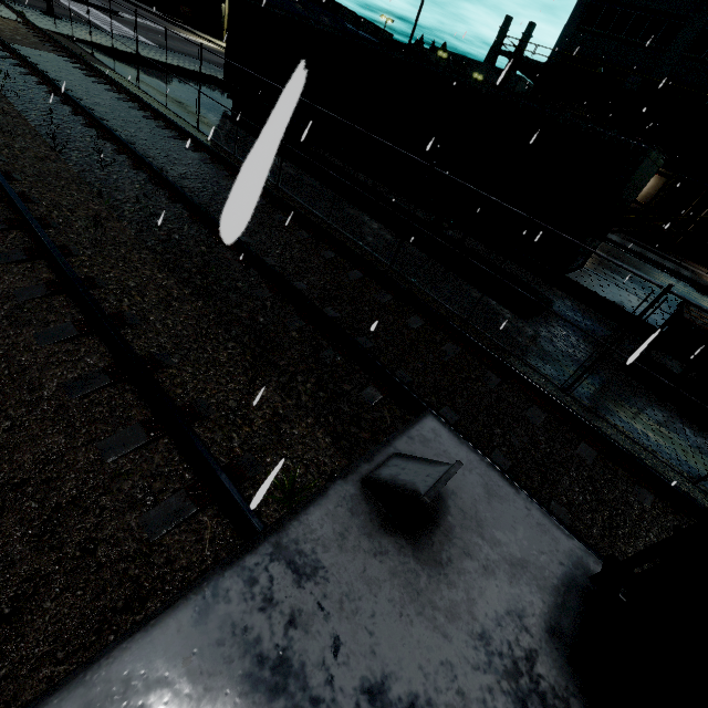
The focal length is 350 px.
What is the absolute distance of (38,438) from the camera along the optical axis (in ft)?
8.98

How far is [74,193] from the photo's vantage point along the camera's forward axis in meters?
5.77

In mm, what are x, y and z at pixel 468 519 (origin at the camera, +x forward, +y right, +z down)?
(1665, 539, 778)

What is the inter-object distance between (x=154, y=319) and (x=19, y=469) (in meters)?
2.00

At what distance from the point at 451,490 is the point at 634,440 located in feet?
17.9

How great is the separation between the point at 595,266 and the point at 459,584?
18074 mm

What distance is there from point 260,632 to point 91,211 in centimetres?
657

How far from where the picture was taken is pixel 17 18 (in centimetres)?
1384

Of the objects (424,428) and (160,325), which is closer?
(424,428)

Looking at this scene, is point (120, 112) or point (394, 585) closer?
point (394, 585)

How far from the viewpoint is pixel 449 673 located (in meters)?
1.19

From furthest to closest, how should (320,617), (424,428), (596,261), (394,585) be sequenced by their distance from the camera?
1. (596,261)
2. (424,428)
3. (394,585)
4. (320,617)

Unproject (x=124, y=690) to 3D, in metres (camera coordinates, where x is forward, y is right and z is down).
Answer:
(0.93, -0.61, 0.89)

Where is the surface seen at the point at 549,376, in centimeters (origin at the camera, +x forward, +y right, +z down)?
(636, 351, 41)

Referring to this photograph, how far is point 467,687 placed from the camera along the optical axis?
1.17 meters

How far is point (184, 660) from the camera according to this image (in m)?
1.01

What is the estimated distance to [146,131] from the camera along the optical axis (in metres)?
9.09

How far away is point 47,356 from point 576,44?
41418 millimetres

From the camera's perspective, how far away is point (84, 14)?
2436cm

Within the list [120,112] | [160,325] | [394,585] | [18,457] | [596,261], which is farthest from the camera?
[596,261]

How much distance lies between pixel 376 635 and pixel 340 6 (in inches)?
3576

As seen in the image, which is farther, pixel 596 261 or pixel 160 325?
pixel 596 261

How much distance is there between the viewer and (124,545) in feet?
7.88
